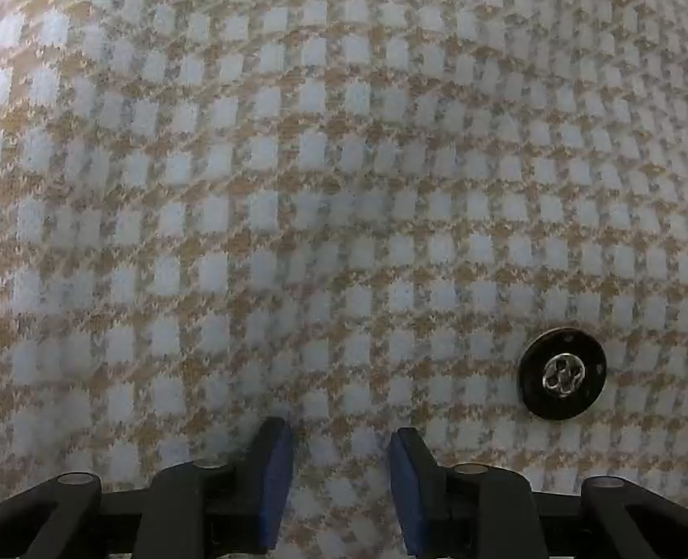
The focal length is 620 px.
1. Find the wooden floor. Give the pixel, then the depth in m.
Not found.
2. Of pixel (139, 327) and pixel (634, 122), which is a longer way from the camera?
Pixel (634, 122).
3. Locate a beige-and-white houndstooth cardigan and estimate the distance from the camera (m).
(339, 125), 0.142 metres
